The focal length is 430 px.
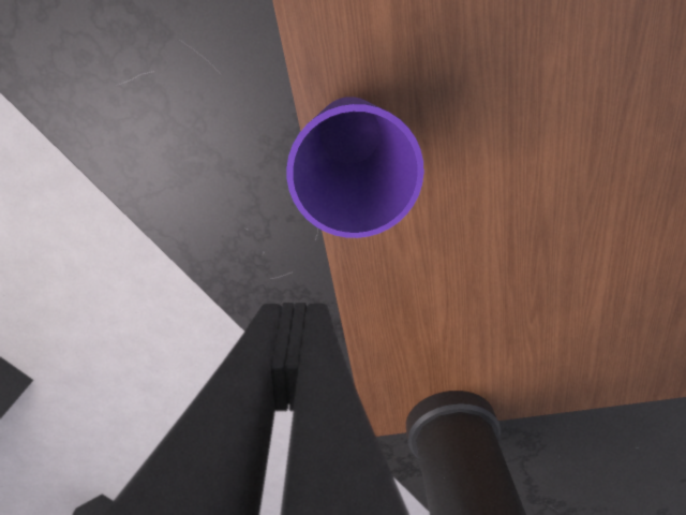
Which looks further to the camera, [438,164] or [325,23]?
[438,164]

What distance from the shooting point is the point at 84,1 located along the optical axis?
0.841ft

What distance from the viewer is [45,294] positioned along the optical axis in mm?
1437

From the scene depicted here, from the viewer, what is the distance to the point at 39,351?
1.552m

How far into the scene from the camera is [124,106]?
285 mm

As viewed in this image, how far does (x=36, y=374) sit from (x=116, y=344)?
35.9cm

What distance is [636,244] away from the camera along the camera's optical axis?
33.9 cm

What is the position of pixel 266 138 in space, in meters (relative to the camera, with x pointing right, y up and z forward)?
(-0.053, 0.082, 0.296)

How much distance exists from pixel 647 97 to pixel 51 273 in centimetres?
161.1

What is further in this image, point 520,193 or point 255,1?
point 520,193

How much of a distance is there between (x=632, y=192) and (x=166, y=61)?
1.114 ft

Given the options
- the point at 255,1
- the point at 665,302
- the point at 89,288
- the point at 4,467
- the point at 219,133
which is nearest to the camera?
the point at 255,1

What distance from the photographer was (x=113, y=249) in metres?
1.361

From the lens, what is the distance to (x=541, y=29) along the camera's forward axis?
0.874ft

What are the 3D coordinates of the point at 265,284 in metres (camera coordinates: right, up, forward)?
(-0.064, -0.023, 0.352)

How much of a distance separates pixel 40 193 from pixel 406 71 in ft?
4.490

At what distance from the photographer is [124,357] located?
5.156 feet
